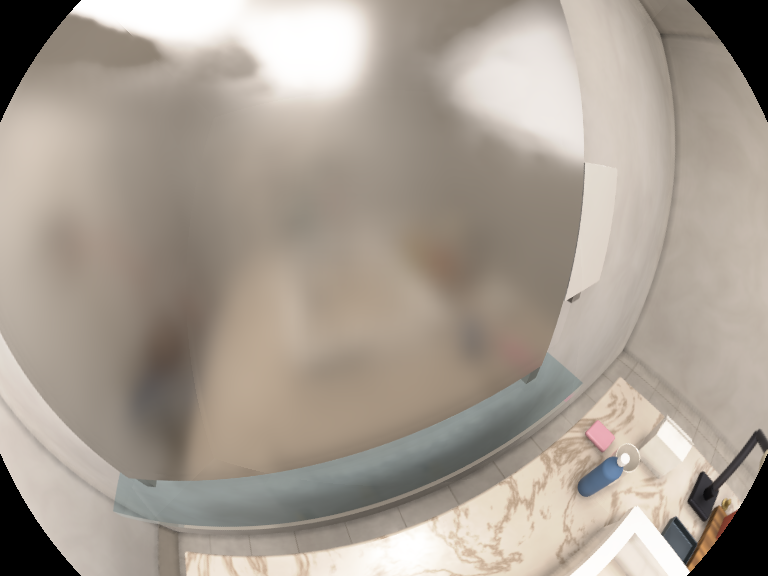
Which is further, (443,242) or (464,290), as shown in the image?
(464,290)

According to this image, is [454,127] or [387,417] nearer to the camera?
[454,127]

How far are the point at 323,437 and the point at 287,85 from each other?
0.414 m

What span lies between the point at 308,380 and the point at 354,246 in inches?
6.24

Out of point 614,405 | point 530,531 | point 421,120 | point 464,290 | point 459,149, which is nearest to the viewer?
point 421,120

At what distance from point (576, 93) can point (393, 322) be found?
41.4 cm

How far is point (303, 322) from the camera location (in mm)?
227

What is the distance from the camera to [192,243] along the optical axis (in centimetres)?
16.1

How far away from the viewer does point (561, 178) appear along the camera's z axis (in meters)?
0.259

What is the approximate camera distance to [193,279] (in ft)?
0.566

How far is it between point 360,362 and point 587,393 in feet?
6.486

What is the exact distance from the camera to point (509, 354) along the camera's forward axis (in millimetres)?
383

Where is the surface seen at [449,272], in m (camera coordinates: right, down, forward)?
(0.069, -0.016, 0.259)

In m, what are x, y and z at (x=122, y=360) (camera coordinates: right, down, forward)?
(-0.297, 0.082, 0.166)

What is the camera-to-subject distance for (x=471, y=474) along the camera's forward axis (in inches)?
42.89

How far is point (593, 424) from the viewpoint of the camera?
1.528ft

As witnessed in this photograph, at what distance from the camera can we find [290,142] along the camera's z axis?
0.515 feet

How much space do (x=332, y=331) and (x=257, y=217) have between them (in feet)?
0.422

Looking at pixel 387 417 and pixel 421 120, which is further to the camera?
pixel 387 417

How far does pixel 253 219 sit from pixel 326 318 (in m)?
0.112

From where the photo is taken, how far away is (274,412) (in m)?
0.267

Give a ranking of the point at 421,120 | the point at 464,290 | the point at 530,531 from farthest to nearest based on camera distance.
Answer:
the point at 530,531 > the point at 464,290 > the point at 421,120

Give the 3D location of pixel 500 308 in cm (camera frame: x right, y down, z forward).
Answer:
(15.9, 2.8, 31.7)
